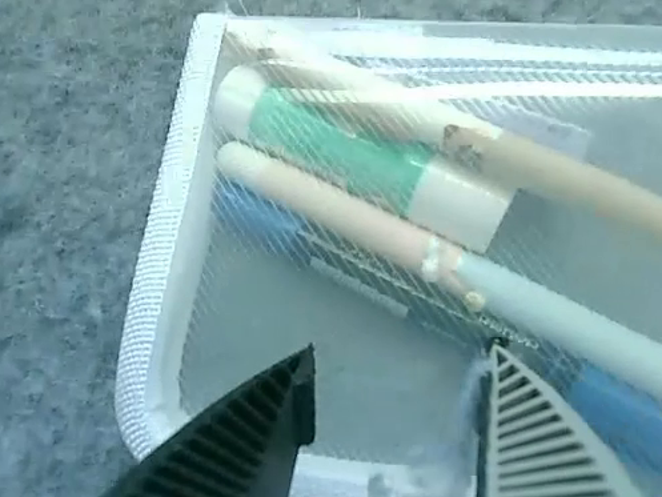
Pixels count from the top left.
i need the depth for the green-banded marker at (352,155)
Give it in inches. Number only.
6.0
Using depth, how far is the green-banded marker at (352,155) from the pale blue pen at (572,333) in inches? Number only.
2.6
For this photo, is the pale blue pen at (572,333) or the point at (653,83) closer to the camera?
pale blue pen at (572,333)
